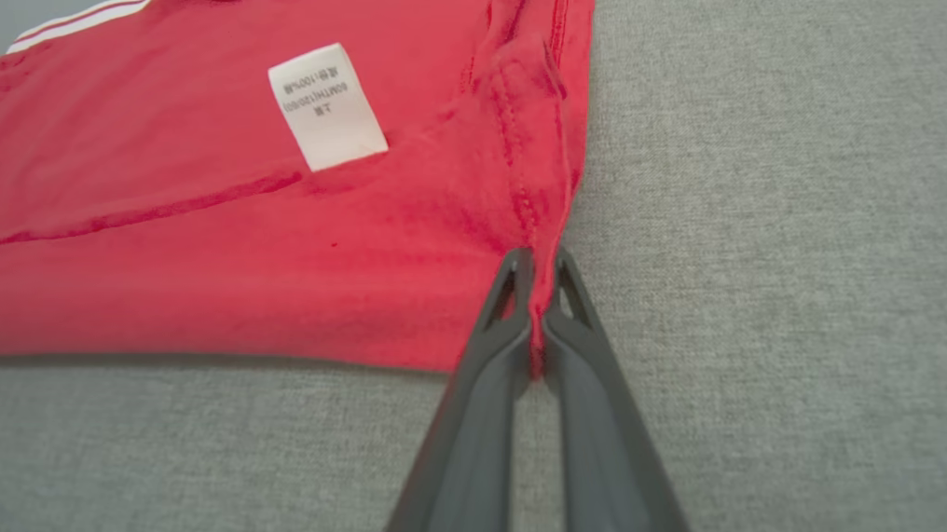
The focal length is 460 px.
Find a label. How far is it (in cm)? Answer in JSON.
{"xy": [327, 106], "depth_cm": 13.4}
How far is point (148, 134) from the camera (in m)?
0.20
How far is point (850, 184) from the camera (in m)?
0.13
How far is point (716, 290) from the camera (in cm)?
12.3
